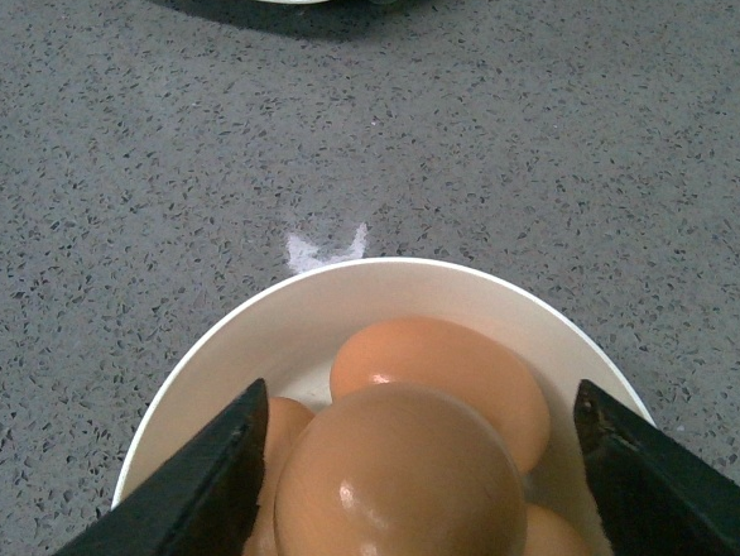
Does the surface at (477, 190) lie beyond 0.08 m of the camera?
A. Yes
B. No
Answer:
A
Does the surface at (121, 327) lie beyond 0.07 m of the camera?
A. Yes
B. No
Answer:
A
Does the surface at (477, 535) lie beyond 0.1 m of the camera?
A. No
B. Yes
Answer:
A
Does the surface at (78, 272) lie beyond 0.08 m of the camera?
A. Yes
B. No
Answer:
A
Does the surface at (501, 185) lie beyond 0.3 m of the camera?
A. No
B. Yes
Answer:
A
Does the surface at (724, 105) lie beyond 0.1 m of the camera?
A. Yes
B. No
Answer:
A
